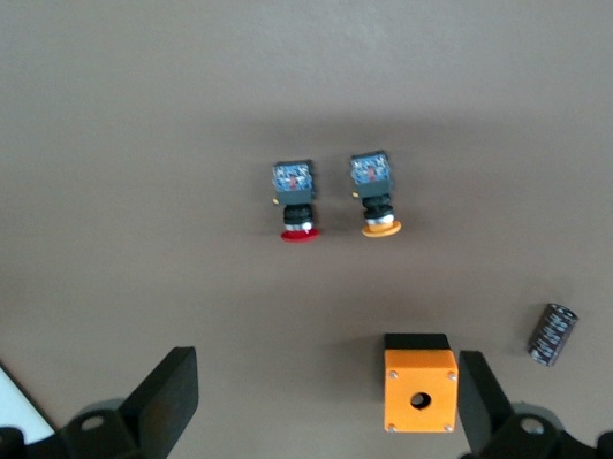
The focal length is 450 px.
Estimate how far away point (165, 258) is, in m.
0.478
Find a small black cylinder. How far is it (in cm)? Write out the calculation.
Pixel: (553, 335)
Endpoints: (535, 361), (565, 306)
Size in the image = sqrt((565 - 535)**2 + (361 - 306)**2) = 63 px
Physical size ~ 6.8 cm
Depth = focal length * physical size / size in the image = 450 * 6.8 / 63 = 48.6 cm
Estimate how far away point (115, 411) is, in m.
0.112
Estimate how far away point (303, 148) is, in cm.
44.4
